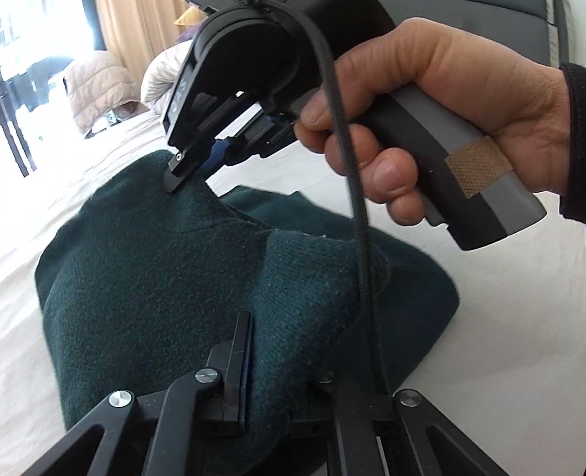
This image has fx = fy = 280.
Query: Is it the point at (74, 107) or the point at (462, 410) that's closer to the camera?
Result: the point at (462, 410)
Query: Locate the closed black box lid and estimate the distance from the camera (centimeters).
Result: not visible
Query: As seen in the photo, which lies farther from the camera: the point at (201, 378) or the point at (217, 181)?
Result: the point at (217, 181)
Query: Give the pixel coordinates of a dark green knit garment.
Result: (163, 283)
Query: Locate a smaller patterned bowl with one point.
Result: not found
